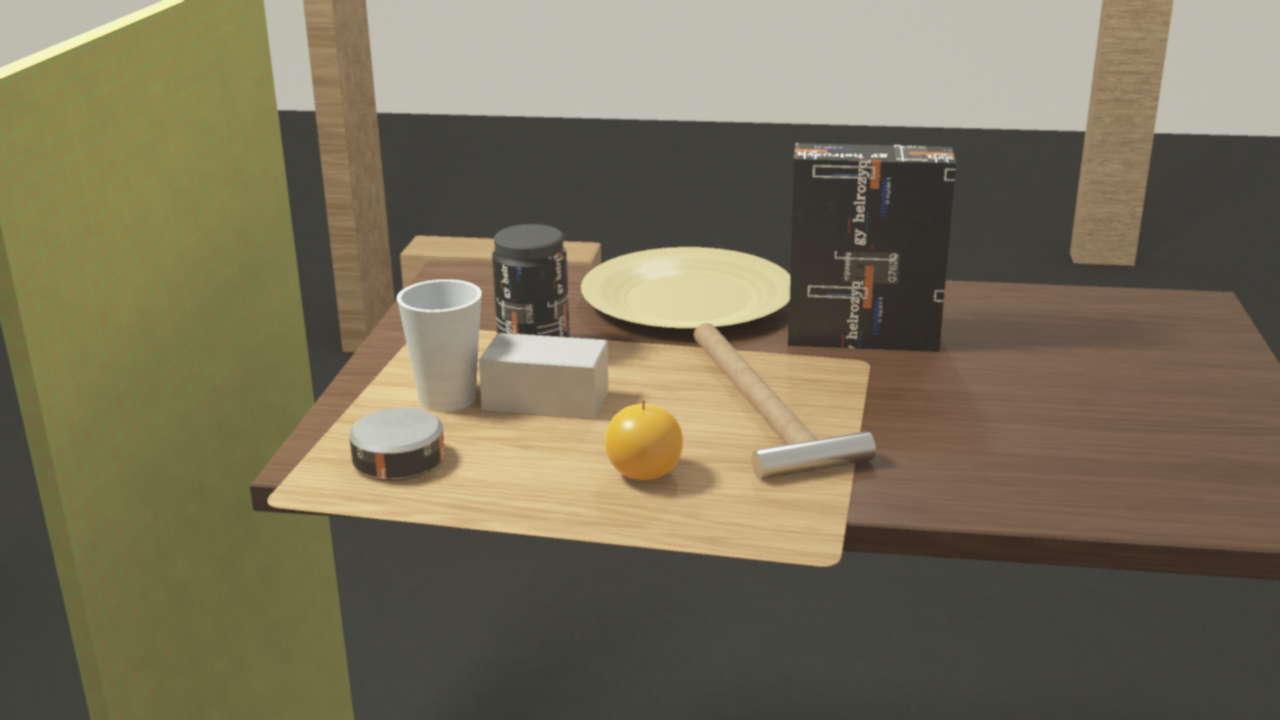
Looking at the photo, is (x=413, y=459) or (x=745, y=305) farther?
(x=745, y=305)

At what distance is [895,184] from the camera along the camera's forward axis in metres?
1.404

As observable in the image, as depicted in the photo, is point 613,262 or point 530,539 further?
point 530,539

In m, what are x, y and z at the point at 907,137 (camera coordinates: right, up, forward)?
(1.077, 0.896, 5.553)

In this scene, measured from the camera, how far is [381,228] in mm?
3772

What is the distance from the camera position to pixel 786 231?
456.0 cm

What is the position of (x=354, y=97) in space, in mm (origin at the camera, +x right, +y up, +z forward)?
(-727, 669, 3512)

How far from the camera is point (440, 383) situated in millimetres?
1344

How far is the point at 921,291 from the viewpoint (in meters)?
1.449

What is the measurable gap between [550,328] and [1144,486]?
60.0 centimetres

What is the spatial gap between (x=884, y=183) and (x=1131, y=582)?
160.3 centimetres

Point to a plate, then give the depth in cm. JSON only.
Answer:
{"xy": [687, 287], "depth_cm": 164.1}

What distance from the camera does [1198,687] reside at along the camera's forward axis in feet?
7.903

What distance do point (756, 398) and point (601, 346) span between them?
16.0 cm

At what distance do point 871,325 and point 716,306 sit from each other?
0.198 metres

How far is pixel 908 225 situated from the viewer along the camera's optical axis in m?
1.421

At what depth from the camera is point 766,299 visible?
1.586 m

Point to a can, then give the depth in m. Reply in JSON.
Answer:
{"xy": [397, 443], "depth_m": 1.229}
